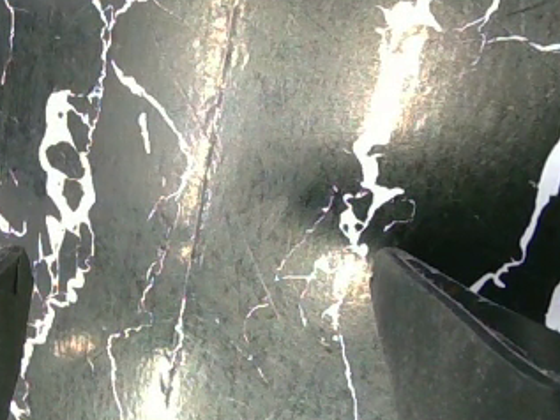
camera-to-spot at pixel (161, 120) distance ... 18.2 cm
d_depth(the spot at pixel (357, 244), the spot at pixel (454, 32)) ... 2.2 cm
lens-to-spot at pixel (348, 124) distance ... 15.3 cm
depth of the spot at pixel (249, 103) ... 16.5 cm
